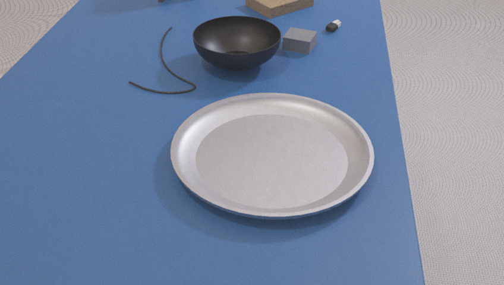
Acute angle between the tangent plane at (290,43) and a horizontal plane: 90 degrees
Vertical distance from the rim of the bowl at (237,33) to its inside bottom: 4.3 cm
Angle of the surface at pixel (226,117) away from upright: 72 degrees
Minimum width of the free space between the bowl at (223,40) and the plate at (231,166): 5.9 cm
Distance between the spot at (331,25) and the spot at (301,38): 8.8 cm
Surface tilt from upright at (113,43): 90 degrees
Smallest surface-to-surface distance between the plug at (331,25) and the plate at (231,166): 23.7 cm
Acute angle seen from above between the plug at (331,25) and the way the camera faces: 36 degrees
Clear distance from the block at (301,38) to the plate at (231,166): 15.2 cm
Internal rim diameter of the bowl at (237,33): 12.7 cm
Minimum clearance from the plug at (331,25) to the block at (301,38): 4.8 cm
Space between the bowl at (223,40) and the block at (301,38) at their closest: 2.3 cm
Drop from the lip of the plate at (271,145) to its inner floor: 1.6 cm
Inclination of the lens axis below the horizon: 37 degrees
